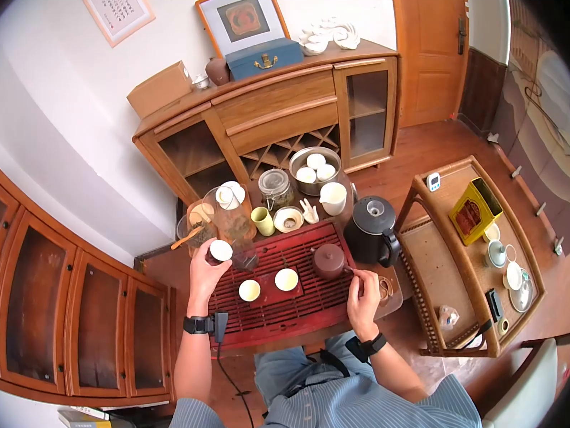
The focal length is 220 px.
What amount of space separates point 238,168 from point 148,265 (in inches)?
41.16

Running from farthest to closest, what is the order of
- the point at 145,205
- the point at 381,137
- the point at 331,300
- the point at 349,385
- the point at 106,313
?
the point at 381,137 > the point at 145,205 > the point at 106,313 > the point at 331,300 > the point at 349,385

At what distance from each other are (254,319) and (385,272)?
36.7 centimetres

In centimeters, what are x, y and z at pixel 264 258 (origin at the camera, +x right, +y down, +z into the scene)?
(-5.4, 12.0, 59.1)

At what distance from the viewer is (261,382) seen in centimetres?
50.2

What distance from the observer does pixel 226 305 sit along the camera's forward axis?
538 millimetres

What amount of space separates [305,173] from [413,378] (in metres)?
0.657

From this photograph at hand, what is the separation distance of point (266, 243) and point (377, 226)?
301mm

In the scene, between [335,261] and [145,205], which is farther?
[145,205]

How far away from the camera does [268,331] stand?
0.486 metres

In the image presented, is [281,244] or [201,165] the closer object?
[281,244]

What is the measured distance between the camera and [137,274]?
1005mm

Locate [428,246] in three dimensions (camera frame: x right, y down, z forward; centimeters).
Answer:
(78.5, 16.2, 100.7)

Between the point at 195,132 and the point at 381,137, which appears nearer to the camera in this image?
the point at 195,132

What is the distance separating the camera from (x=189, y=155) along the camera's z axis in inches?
47.12

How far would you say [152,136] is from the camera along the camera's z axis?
0.856 meters

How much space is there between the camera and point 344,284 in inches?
20.07

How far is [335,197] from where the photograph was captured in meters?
0.604

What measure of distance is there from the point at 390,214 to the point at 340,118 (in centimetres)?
78.6

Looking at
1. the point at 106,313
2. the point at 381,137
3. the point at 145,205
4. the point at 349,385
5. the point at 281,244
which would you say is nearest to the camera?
the point at 349,385

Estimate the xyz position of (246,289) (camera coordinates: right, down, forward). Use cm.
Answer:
(-9.2, 18.1, 50.3)

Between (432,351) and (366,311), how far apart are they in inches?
28.47

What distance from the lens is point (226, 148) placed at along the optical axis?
1.053 meters
